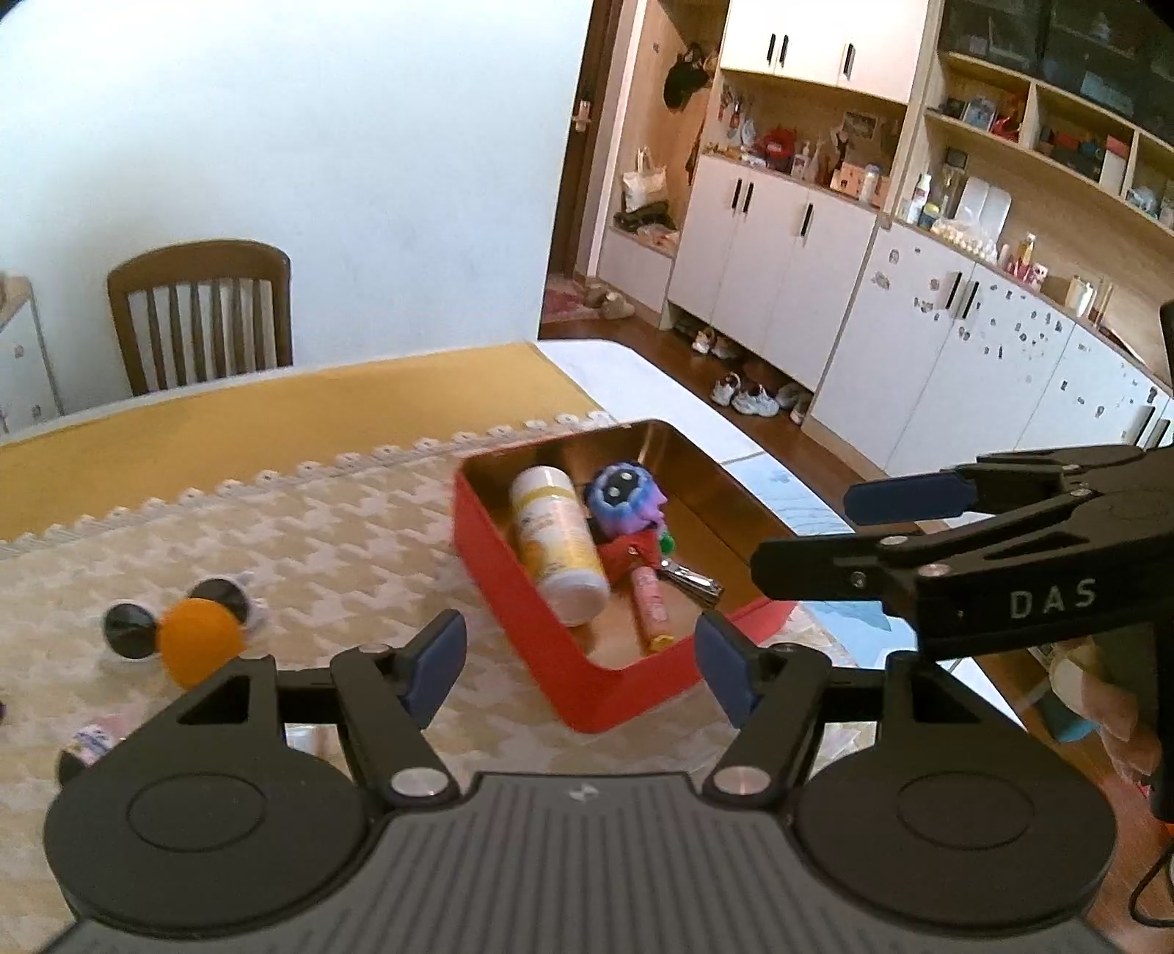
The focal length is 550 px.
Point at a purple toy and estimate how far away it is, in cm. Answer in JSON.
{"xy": [624, 496], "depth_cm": 36.8}
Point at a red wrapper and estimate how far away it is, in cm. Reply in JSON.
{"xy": [624, 551], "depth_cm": 35.7}
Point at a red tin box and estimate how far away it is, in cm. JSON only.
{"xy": [507, 580], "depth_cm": 30.3}
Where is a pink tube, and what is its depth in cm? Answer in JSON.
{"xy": [650, 602], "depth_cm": 33.4}
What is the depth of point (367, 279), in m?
1.118
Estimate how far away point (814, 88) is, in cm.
167.4
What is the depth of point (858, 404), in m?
1.909
